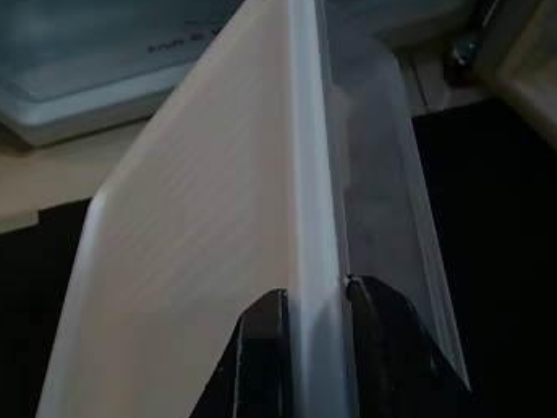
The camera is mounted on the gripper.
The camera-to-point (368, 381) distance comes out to 8.7 cm.
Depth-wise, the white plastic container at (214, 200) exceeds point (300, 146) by 6.5 cm.
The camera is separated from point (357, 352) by 9.6 cm.
